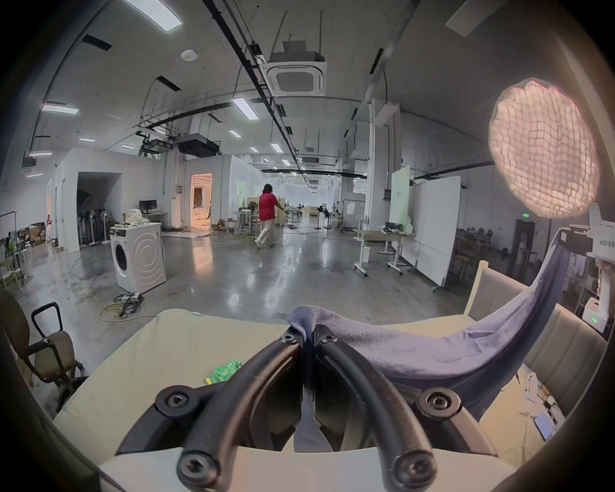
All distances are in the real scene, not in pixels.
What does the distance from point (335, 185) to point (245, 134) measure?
14.049ft

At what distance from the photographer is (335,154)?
279.69 inches

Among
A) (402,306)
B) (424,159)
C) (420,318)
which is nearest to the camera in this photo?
(420,318)

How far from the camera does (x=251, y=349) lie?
702 millimetres

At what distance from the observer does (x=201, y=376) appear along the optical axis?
496 mm

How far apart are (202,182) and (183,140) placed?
2.025 m

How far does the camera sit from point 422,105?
13.668 ft

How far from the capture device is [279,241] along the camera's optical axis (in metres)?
5.338

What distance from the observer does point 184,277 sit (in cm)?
240.8

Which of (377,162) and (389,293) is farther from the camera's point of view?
(377,162)

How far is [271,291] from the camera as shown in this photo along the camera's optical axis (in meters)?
2.342

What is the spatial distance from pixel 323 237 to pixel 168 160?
267.87 inches

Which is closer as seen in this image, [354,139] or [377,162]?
[377,162]

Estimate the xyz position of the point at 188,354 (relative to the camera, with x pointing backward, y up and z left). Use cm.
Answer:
(-58.6, -46.3, 51.5)

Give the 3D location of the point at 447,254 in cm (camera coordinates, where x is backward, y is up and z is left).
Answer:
(-229.3, -11.4, -216.1)

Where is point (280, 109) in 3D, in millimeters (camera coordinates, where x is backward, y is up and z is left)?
(-5745, 5339, 1055)

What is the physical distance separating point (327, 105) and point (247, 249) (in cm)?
576.6

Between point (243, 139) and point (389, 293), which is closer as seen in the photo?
point (389, 293)

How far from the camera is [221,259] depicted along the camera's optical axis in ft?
11.319

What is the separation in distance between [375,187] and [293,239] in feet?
10.310

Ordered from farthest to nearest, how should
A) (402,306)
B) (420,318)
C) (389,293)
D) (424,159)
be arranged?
1. (424,159)
2. (389,293)
3. (402,306)
4. (420,318)

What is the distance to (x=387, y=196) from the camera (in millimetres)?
5465

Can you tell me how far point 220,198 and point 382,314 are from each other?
6.610m
